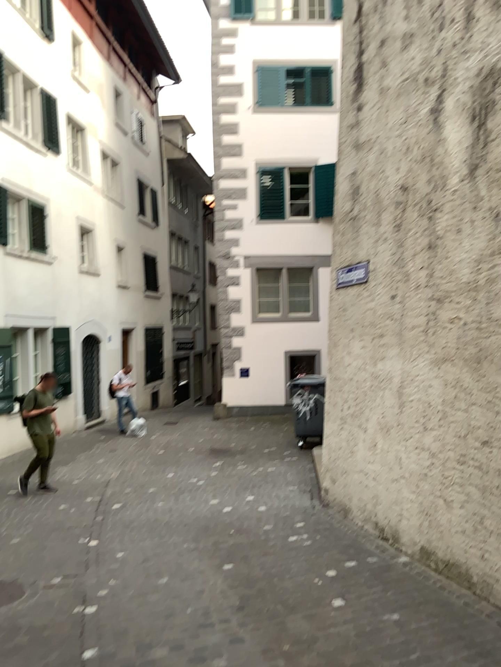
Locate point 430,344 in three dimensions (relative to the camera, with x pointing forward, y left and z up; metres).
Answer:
(4.32, -1.39, -0.10)

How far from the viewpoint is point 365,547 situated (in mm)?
4887

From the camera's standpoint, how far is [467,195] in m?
3.88

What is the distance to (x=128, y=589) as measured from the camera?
14.6 feet

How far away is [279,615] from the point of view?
12.4ft

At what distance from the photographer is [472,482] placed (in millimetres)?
3754

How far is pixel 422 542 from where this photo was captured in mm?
4363

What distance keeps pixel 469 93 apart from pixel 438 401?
2215 mm

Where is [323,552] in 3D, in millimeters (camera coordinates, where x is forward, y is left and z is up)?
(4875, -631, -1937)

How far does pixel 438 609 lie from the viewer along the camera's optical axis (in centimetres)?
363

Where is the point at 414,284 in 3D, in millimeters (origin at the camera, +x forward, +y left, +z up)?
(4617, -1355, 395)

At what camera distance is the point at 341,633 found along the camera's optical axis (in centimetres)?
344

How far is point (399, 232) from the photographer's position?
4.97 meters

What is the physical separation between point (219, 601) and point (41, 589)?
1550 millimetres
